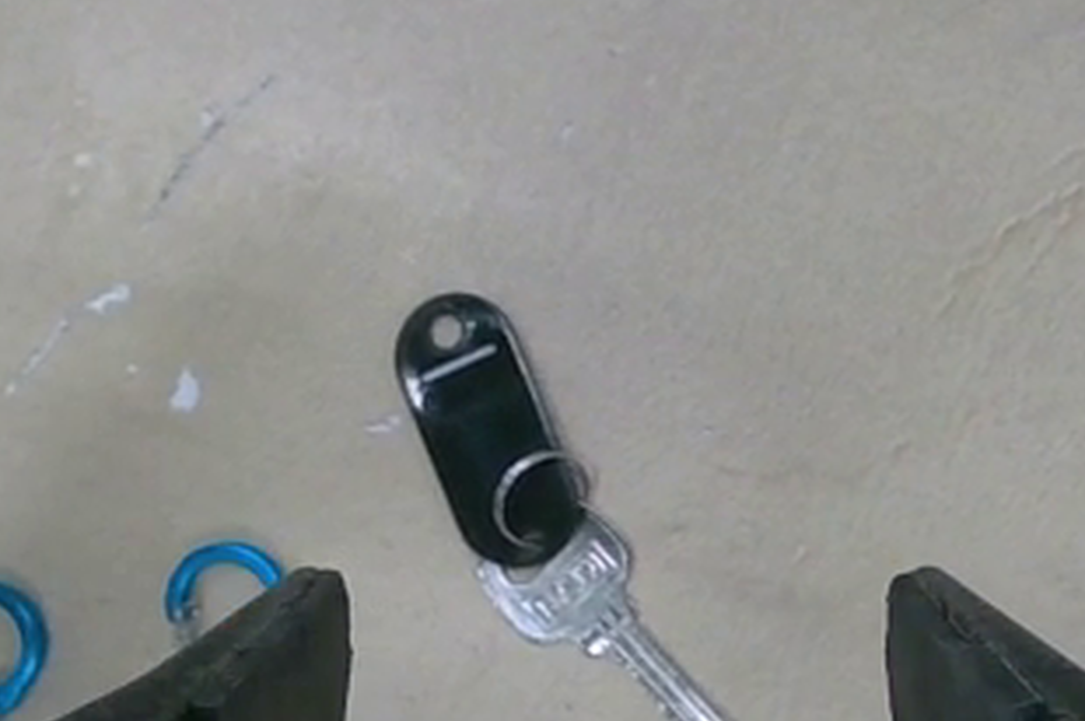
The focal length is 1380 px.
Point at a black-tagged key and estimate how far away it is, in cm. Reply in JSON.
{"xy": [474, 393], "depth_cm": 23.6}
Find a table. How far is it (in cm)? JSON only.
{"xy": [1062, 120], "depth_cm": 22.5}
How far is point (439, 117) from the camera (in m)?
0.24
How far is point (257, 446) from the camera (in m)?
0.24
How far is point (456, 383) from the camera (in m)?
0.24
